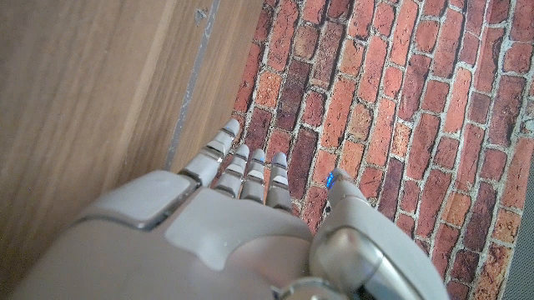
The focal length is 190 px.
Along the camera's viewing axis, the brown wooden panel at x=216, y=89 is 32.6 centimeters out.
